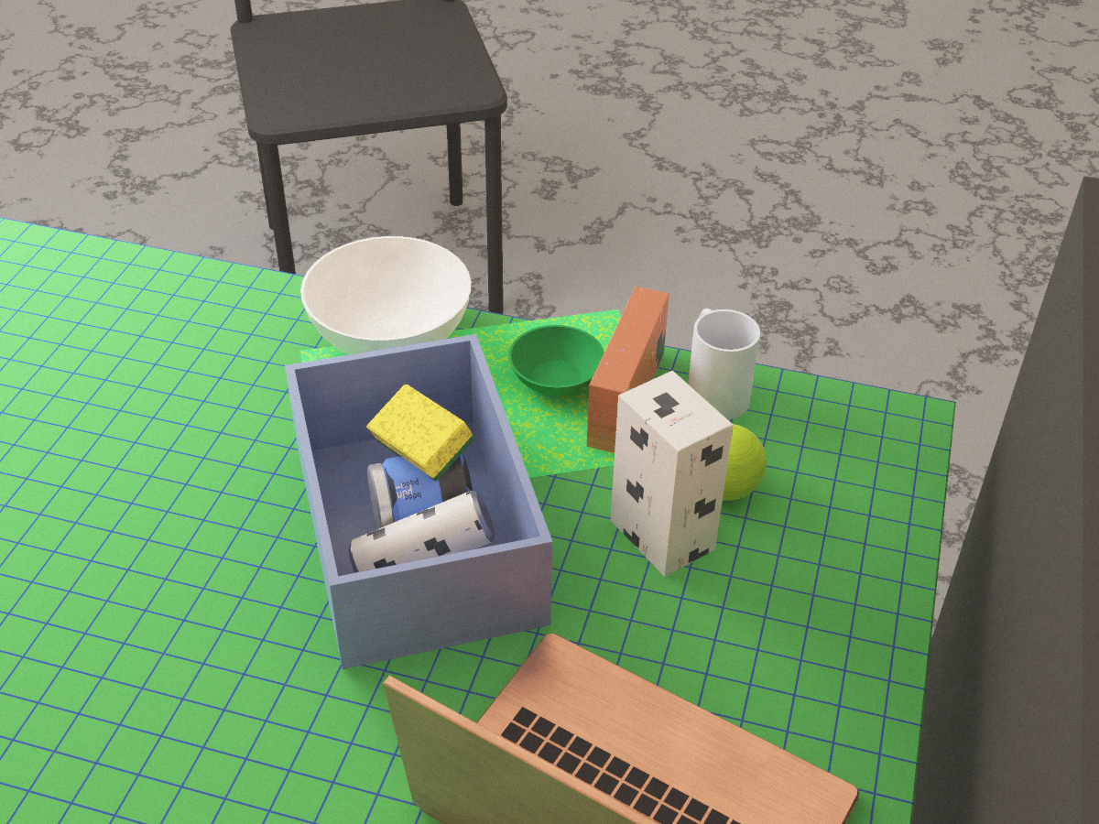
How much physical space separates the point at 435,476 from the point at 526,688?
0.228m

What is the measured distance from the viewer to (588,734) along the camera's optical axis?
120.0 centimetres

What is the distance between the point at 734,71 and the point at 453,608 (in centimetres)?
236.6

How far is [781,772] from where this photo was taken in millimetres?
1175

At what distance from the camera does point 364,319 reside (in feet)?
5.347

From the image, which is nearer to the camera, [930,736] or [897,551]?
[897,551]

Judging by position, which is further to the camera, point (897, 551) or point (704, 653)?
point (897, 551)

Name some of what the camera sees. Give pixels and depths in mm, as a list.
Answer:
- box [626,363]: 1446 mm

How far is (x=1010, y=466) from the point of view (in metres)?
1.424

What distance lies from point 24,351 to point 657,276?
1.410 meters

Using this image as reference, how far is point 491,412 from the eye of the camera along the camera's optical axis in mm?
1371

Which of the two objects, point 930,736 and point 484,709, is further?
point 930,736

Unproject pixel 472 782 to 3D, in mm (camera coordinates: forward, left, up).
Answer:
(1044, 59, -283)

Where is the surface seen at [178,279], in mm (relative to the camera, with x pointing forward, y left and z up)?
(1690, 460, 164)

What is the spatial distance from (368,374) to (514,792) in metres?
0.543

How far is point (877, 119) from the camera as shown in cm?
316.5

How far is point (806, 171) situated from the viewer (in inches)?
118.09

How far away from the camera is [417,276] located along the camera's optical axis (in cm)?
164.5
